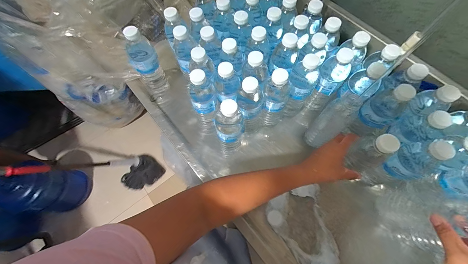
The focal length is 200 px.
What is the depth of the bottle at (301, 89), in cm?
47.9
